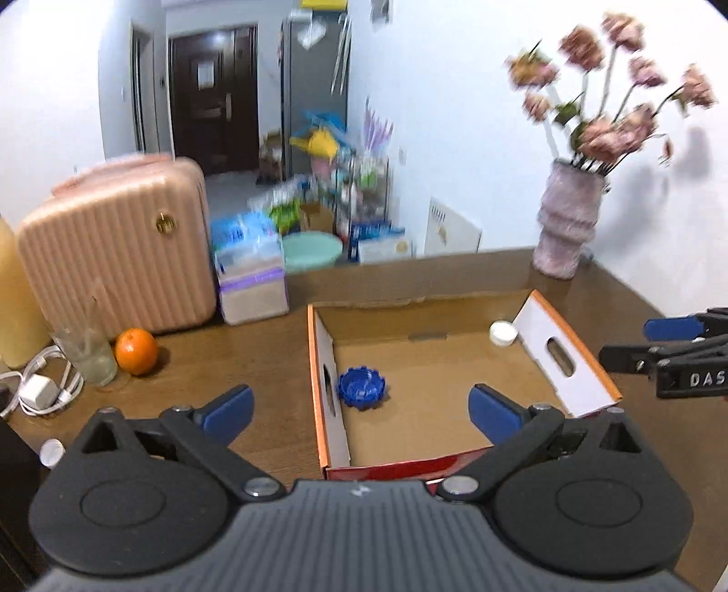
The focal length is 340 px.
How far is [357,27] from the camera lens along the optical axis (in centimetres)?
197.7

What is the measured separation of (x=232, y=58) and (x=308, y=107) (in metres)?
1.985

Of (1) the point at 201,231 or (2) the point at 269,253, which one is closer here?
(1) the point at 201,231

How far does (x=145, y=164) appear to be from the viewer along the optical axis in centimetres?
37.3

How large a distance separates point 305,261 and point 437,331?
1.566 m

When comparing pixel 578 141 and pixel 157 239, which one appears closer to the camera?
pixel 157 239

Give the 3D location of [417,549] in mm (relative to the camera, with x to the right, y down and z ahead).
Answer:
(8, 38, 42)

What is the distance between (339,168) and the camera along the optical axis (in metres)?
2.143

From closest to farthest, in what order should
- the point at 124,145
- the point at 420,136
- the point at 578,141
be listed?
the point at 578,141, the point at 420,136, the point at 124,145

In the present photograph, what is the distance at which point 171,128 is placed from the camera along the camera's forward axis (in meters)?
3.369

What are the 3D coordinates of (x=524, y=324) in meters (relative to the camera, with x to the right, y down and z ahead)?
(0.240, 0.031, 0.468)

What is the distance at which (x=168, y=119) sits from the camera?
3294 mm

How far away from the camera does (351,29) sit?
6.929 feet

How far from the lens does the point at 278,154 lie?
3.367 m

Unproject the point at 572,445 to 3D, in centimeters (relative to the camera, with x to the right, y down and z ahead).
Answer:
(6.0, 4.1, 7.9)

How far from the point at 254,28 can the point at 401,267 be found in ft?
14.396

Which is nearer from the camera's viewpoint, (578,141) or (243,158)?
(578,141)

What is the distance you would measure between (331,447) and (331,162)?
230.5 centimetres

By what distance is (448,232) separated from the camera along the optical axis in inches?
57.32

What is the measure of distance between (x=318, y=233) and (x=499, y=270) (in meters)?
1.642

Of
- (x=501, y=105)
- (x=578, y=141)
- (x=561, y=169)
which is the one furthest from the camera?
(x=501, y=105)

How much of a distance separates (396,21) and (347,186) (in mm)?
1108

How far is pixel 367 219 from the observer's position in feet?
6.888
